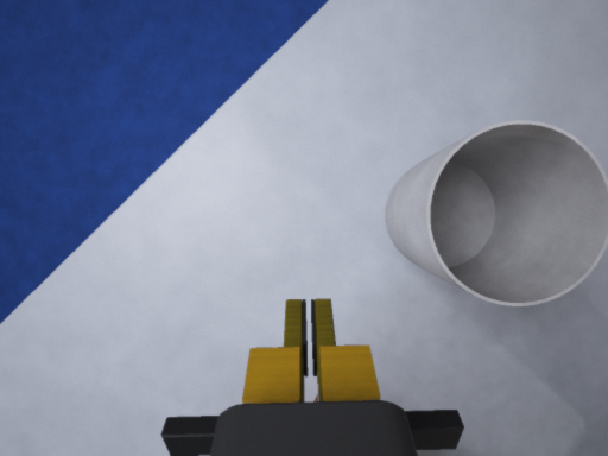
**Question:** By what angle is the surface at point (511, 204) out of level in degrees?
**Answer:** 87

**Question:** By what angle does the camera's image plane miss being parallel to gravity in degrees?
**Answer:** 88

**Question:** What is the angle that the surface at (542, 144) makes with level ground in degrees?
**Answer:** 90

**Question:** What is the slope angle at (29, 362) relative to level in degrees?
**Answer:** 0

